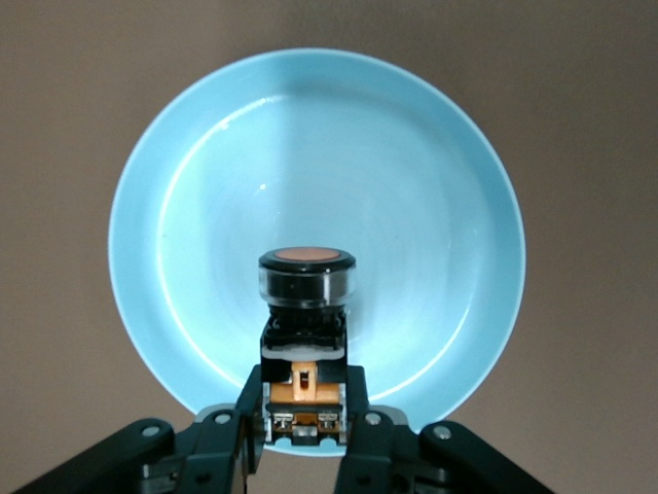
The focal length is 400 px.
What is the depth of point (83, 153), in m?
0.20
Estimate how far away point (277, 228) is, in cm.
18.8
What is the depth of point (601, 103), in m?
0.17
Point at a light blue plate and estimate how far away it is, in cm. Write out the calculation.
Location: (327, 148)
Edges: (111, 220), (523, 250)
Span in the image = sqrt((523 - 111)**2 + (250 - 220)**2) = 413 px
Real span ~ 18.2 cm
Depth = focal length * real span / span in the image = 400 * 18.2 / 413 = 17.6 cm
